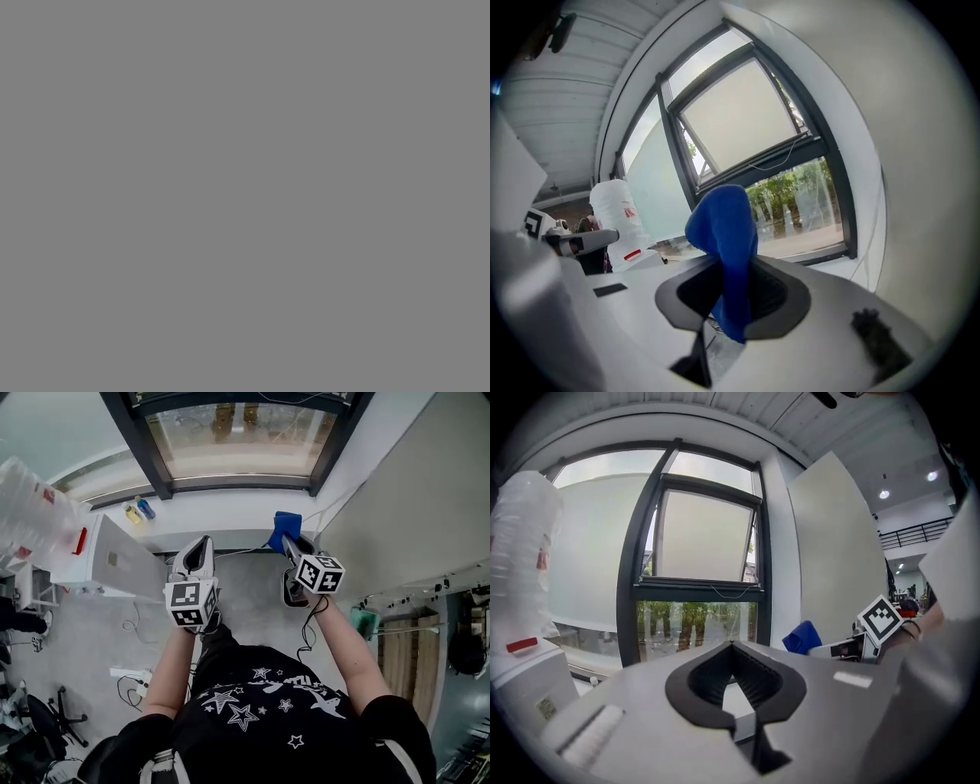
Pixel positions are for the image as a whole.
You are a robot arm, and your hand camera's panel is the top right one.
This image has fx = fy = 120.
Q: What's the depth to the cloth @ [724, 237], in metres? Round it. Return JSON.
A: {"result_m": 0.09}
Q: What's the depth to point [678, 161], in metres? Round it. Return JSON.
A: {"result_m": 0.79}
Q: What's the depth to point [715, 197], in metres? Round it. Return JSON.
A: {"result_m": 0.10}
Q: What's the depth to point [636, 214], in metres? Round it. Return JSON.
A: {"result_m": 0.58}
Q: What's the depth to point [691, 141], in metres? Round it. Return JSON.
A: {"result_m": 0.98}
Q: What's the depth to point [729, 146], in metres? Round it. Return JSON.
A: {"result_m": 0.91}
